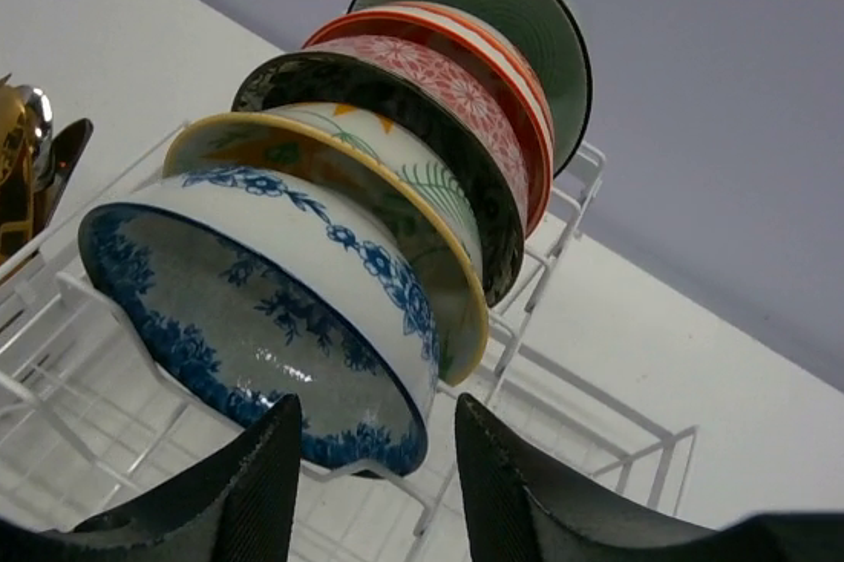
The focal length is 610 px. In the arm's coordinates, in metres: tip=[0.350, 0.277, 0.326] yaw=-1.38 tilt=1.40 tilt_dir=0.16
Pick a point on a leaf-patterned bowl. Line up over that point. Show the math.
Leaf-patterned bowl: at (261, 287)
Spot straight below the gripper: (378, 395)
Offset right in the image ≈ -0.033 m
Offset up in the image ≈ 0.060 m
Image right, in the arm's axes = (cos(yaw), sin(yaw)) = (cos(-1.38), sin(-1.38)) = (0.190, -0.982)
Image up, in the arm's axes = (-sin(yaw), cos(yaw)) = (0.982, 0.190)
Move = offset right · image right + offset up · image up = -0.033 · (0.190, -0.982) + 0.060 · (0.982, 0.190) = (0.053, 0.044) m
Target = tip + move = (0.350, 0.277) + (0.053, 0.044) = (0.403, 0.321) m
Length of the move = √(0.053² + 0.044²) = 0.069 m
Lined up already (within 0.02 m)? 0.069 ≥ 0.02, so no
